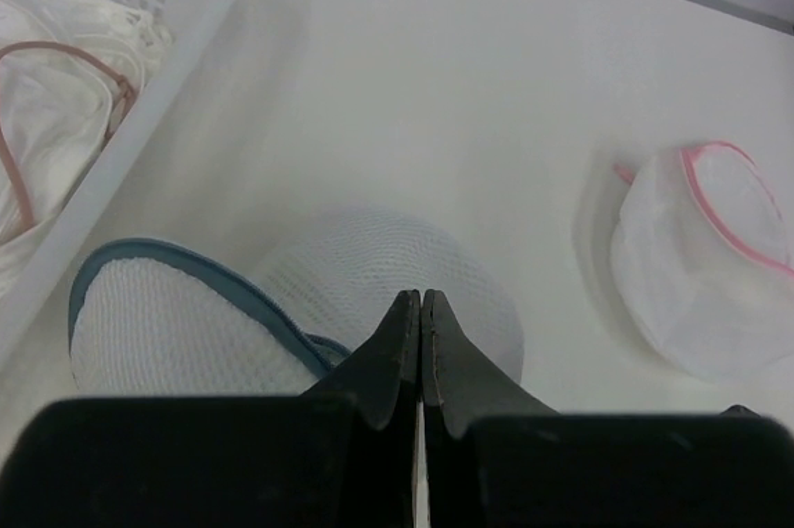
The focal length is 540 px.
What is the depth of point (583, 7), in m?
0.533
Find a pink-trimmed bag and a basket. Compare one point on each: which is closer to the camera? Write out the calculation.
Pink-trimmed bag: pixel (700, 268), depth ≈ 45.1 cm
Basket: pixel (176, 0), depth ≈ 33.9 cm
Compare the depths: 33.9 < 45.1
Answer: basket
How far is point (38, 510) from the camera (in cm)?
3.0
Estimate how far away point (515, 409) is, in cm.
3.4
